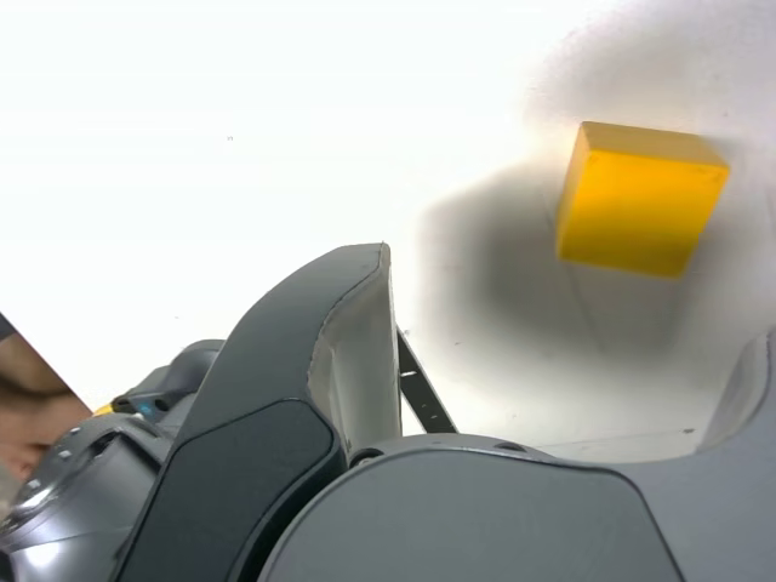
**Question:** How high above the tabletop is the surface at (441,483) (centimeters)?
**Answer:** 16.1 cm.

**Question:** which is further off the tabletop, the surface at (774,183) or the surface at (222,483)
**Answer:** The surface at (222,483).

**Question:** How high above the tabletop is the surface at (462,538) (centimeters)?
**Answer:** 16.7 cm.

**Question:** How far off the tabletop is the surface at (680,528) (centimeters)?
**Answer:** 16.1 cm.

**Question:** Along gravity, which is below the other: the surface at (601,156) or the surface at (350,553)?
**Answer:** The surface at (601,156).

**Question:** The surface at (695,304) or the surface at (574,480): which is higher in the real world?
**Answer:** The surface at (574,480).

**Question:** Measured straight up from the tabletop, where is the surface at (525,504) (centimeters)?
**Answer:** 16.2 cm.

